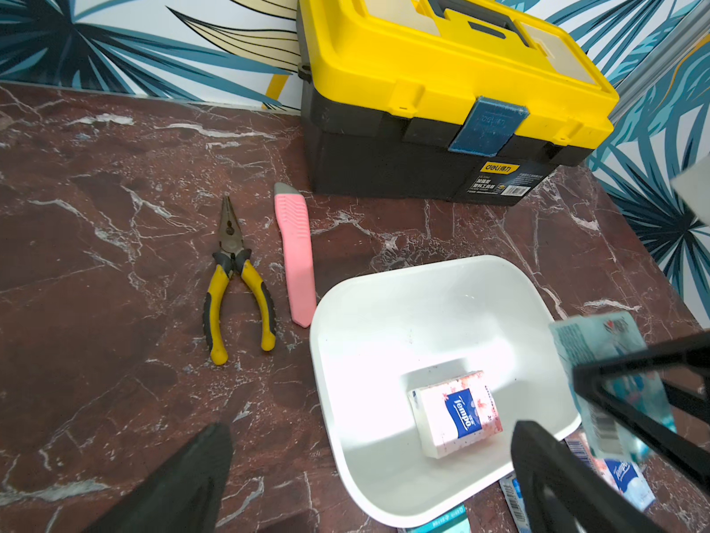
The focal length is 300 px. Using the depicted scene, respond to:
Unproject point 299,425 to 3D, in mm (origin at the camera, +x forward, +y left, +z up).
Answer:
(252, 45, -124)

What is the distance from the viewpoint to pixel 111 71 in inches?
14.27

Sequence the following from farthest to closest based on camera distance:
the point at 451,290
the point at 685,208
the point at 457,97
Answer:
the point at 685,208, the point at 451,290, the point at 457,97

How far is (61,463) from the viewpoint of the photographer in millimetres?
206

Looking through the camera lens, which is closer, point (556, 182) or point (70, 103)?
point (70, 103)

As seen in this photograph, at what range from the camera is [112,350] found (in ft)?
0.794

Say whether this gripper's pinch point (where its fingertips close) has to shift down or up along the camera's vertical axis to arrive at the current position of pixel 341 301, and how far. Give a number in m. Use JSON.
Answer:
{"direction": "up", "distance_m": 0.022}

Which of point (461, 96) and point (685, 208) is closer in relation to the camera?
point (461, 96)

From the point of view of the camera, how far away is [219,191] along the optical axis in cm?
33.4

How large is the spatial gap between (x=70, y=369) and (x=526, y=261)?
0.503 meters

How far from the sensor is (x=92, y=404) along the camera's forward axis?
0.734ft

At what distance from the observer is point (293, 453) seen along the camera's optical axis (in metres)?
0.242

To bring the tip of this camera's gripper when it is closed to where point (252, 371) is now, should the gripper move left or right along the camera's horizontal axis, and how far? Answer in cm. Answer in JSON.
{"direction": "left", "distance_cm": 9.2}

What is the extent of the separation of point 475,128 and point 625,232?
18.61 inches

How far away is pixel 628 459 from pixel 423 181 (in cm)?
30.4

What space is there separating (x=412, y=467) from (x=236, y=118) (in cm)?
41.6

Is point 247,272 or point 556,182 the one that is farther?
point 556,182

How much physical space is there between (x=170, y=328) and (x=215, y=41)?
31.4 cm

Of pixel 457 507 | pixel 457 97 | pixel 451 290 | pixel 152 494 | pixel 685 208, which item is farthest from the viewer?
pixel 685 208

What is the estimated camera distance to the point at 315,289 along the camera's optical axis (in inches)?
12.07

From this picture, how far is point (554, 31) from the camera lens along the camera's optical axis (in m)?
0.366

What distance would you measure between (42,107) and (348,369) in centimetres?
39.8

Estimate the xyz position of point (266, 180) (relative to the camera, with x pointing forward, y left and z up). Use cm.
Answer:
(36.0, 10.3, 9.5)

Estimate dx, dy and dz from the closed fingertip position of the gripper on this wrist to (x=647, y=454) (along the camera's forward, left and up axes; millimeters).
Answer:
(57, -152, -45)

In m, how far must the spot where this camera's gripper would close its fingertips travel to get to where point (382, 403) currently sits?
0.191

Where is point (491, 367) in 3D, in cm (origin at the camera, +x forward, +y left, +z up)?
(32.1, -15.1, -10.4)

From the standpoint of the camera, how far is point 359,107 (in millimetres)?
255
